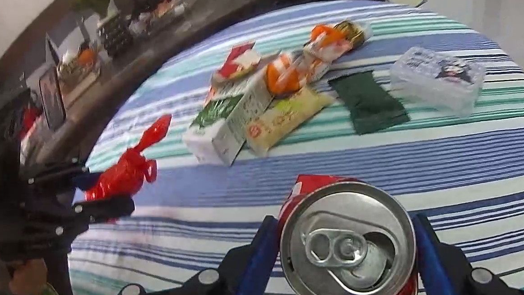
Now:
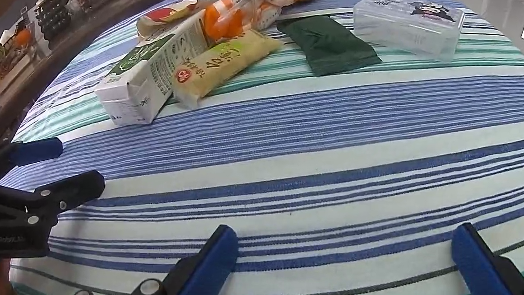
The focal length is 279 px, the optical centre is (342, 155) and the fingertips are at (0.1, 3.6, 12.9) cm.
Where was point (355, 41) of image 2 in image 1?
[389, 101]
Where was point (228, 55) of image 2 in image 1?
[289, 113]
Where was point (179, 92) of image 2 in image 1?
[251, 143]
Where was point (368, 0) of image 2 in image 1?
[402, 61]
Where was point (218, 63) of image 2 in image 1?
[281, 121]
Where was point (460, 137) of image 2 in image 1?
[457, 192]
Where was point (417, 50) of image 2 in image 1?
[441, 106]
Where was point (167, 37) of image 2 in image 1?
[238, 95]
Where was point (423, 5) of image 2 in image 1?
[448, 64]
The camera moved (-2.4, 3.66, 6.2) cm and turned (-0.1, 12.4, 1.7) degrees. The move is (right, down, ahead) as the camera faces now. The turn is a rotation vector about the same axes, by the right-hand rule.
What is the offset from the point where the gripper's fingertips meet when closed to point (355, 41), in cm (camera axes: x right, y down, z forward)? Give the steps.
Match in image 1: (389, 101)
Lens distortion: too large to triangulate
Depth ≈ 20.4 cm
Right of the camera ≈ 1.0 cm
Down from the camera ≈ -8.9 cm
Offset = (right, down, depth) - fingertips = (1.0, -8.9, 20.4) - (0.1, 3.6, 12.9) = (0.9, -12.5, 7.5) cm
Is that point where the fingertips would close? no
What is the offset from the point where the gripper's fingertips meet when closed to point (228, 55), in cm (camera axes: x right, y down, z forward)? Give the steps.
Match in image 1: (289, 113)
Lens distortion: too large to triangulate
Depth ≈ 18.7 cm
Right of the camera ≈ -8.5 cm
Down from the camera ≈ -7.5 cm
Offset = (right, down, depth) - fingertips = (-8.5, -7.5, 18.7) - (0.1, 3.6, 12.9) = (-8.6, -11.1, 5.8) cm
Is that point where the fingertips would close? no
